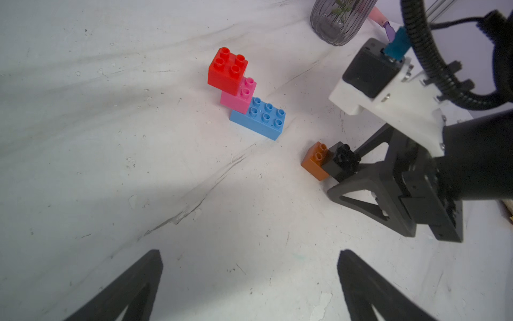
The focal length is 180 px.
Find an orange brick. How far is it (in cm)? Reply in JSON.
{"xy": [316, 154], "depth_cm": 21.2}
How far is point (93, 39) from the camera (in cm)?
20.6
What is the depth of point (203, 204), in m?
0.17
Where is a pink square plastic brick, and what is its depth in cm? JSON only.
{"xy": [237, 103], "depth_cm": 19.5}
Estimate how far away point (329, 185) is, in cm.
23.0
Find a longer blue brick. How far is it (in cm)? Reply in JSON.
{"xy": [264, 118], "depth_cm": 20.9}
